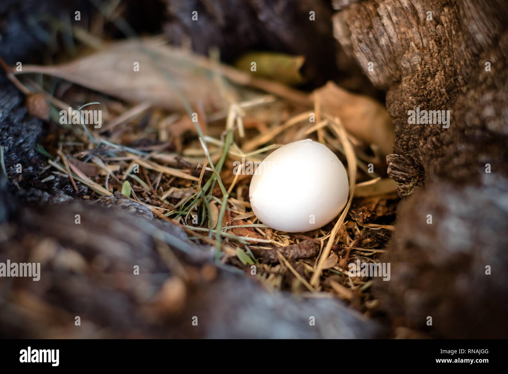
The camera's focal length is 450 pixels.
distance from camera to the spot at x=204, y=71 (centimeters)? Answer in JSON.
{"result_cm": 19.0}
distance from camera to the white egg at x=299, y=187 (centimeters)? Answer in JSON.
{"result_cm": 12.4}
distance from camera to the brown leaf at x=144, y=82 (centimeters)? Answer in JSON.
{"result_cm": 17.5}
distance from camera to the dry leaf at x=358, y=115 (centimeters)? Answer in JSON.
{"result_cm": 16.4}
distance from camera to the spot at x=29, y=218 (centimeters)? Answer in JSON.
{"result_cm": 10.9}
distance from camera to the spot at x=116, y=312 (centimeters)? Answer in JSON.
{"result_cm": 9.8}
